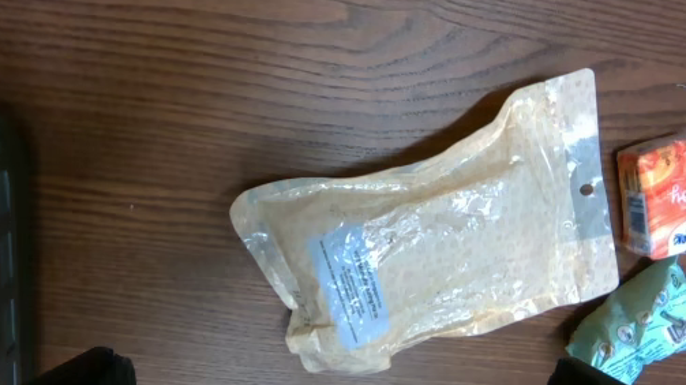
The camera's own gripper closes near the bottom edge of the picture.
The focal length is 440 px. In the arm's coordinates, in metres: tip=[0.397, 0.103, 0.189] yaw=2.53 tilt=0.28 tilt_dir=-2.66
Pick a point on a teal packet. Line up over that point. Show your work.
Teal packet: pixel (648, 325)
Where the gripper would land: (297, 217)
Error right in the image ≈ 0.236 m
Error up in the image ≈ -0.079 m
Image right, in the arm's axes = (cos(yaw), sin(yaw)) = (cos(2.53), sin(2.53)) = (-0.819, 0.574)
Image up, in the arm's axes = (-sin(yaw), cos(yaw)) = (-0.574, -0.819)
Move = error right × image right + error up × image up = 0.236 × (-0.819, 0.574) + (-0.079) × (-0.574, -0.819) = (-0.148, 0.200) m
Goal = tip + move = (0.397, 0.103) + (-0.148, 0.200) = (0.249, 0.303) m
Length of the move = √((-0.148)² + 0.200²) = 0.249 m
Lined up before moving (within 0.02 m)? 0.249 ≥ 0.02, so no
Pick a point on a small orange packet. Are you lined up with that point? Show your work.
Small orange packet: pixel (668, 167)
Where the gripper would land: (297, 217)
Error right in the image ≈ 0.237 m
Error up in the image ≈ 0.028 m
Image right, in the arm's axes = (cos(yaw), sin(yaw)) = (cos(2.53), sin(2.53)) = (-0.819, 0.574)
Image up, in the arm's axes = (-sin(yaw), cos(yaw)) = (-0.574, -0.819)
Move = error right × image right + error up × image up = 0.237 × (-0.819, 0.574) + 0.028 × (-0.574, -0.819) = (-0.210, 0.113) m
Goal = tip + move = (0.397, 0.103) + (-0.210, 0.113) = (0.187, 0.216) m
Length of the move = √((-0.210)² + 0.113²) = 0.238 m
Lined up (within 0.02 m)? 0.238 ≥ 0.02, so no
